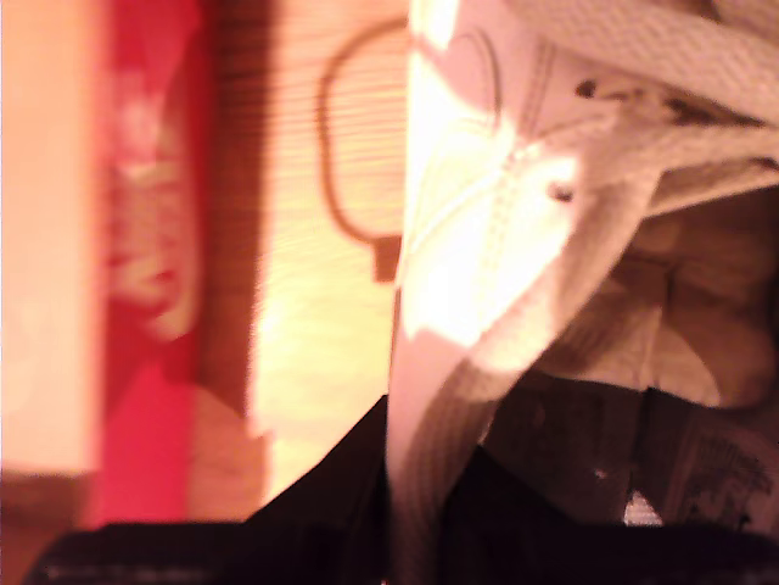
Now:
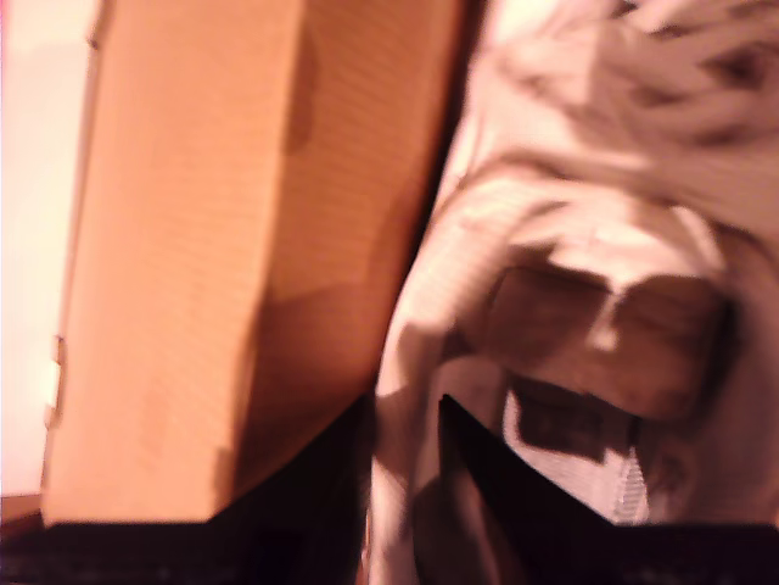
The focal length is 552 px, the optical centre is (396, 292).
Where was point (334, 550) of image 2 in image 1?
on the gripper
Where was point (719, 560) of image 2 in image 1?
on the gripper
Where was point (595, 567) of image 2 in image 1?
on the gripper
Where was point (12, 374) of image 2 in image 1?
out of view
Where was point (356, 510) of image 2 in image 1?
on the gripper
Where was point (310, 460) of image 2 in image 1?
on the gripper
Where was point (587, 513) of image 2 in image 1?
on the gripper
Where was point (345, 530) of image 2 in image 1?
on the gripper
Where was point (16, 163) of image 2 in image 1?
out of view
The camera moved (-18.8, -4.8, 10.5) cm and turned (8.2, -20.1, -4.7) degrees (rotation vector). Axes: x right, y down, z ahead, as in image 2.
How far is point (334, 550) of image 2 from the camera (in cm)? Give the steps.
Same point in image 1: it moves with the camera, so can't triangulate
Depth ≈ 9.0 cm
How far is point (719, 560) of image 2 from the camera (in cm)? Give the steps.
Same point in image 1: it moves with the camera, so can't triangulate
Depth ≈ 5.3 cm
